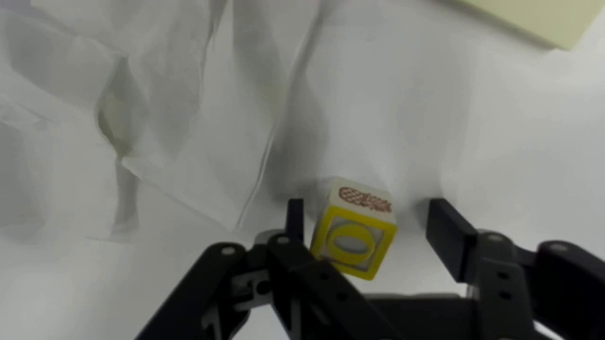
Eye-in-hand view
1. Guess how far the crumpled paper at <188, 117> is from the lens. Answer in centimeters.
roughly 15.6 centimeters
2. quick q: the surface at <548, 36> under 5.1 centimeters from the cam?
no
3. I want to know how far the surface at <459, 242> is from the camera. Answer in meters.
roughly 0.132 meters
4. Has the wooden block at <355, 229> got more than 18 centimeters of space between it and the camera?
no
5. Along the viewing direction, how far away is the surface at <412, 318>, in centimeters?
roughly 8.8 centimeters
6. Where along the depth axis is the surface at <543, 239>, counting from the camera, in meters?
roughly 0.169 meters
